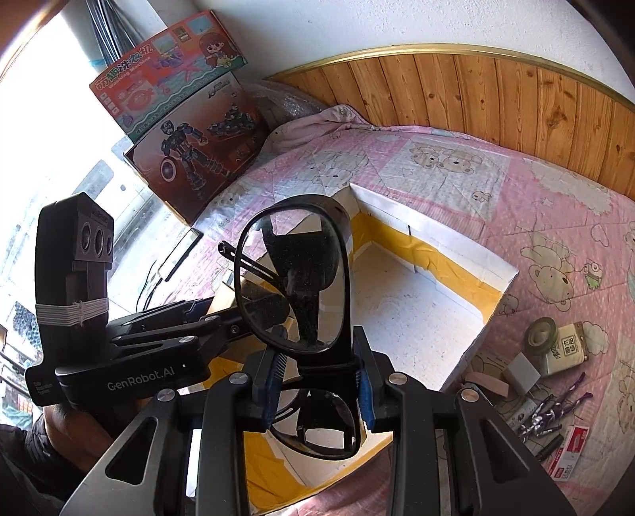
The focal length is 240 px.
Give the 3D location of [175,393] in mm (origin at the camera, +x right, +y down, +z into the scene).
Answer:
(-49, 43, 66)

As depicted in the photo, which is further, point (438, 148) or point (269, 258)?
point (438, 148)

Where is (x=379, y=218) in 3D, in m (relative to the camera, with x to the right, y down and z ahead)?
(0.079, -0.064, 0.298)

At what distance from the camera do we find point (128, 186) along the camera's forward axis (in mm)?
3303

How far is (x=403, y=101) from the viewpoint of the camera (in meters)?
0.47

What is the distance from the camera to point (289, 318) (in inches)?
3.86

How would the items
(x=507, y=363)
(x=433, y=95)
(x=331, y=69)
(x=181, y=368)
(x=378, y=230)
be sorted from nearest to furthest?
(x=181, y=368) < (x=507, y=363) < (x=378, y=230) < (x=433, y=95) < (x=331, y=69)

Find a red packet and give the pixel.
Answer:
(572, 449)

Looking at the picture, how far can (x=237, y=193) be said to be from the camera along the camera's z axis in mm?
656

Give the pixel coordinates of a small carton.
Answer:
(570,349)

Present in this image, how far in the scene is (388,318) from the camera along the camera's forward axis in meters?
0.30

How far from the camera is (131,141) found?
0.48 meters

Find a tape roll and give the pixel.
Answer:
[542, 332]

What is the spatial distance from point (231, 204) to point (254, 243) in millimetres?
608

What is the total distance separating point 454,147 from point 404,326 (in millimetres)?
421

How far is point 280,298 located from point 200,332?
0.148ft

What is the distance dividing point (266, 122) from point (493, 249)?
0.81 m

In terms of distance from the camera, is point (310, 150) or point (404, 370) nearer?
point (404, 370)

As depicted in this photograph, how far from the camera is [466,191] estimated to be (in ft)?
1.18

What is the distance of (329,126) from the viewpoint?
627 mm
